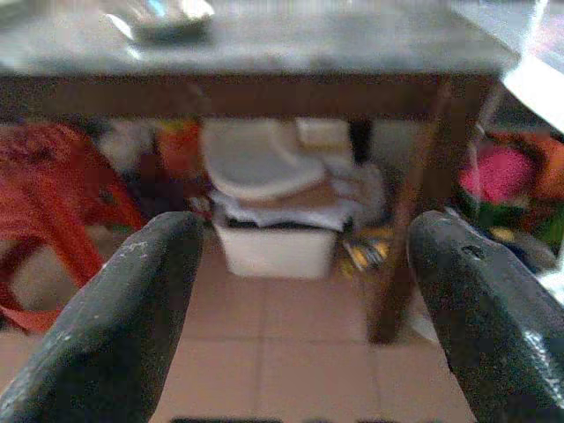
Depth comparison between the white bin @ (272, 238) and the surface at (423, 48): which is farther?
white bin @ (272, 238)

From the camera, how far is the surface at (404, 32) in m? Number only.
0.445

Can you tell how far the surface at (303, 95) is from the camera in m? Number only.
0.432

